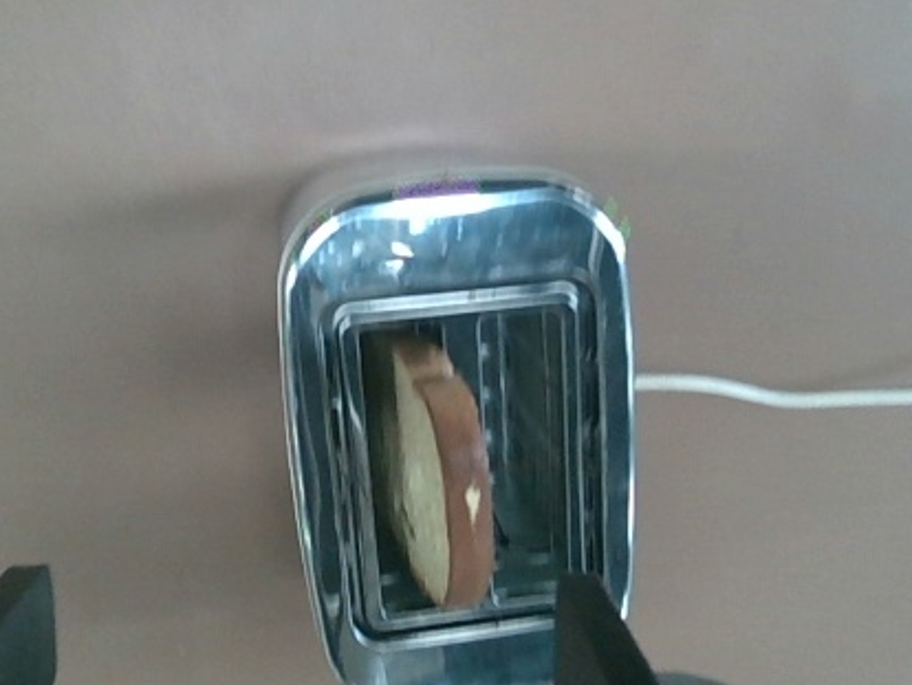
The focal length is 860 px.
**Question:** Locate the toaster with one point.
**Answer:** (457, 245)

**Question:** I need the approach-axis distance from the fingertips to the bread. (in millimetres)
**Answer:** ~168 mm

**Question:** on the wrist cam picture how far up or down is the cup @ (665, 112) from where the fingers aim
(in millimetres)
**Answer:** cup not visible

